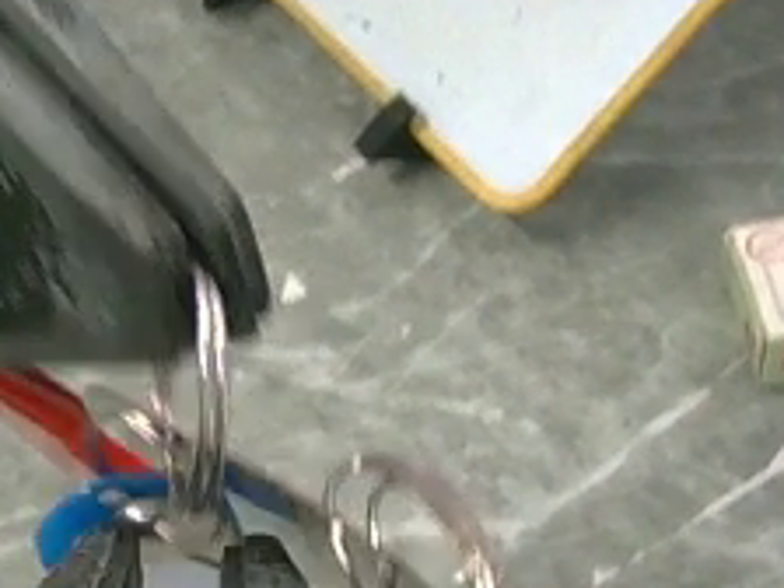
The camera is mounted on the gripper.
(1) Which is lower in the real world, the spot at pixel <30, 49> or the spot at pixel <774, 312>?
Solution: spot at pixel <774, 312>
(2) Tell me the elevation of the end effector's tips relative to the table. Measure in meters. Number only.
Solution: 0.318
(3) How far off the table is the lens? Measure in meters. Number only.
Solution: 0.446
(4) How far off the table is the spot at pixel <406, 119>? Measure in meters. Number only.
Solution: 0.033
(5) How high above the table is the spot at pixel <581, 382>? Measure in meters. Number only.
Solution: 0.000
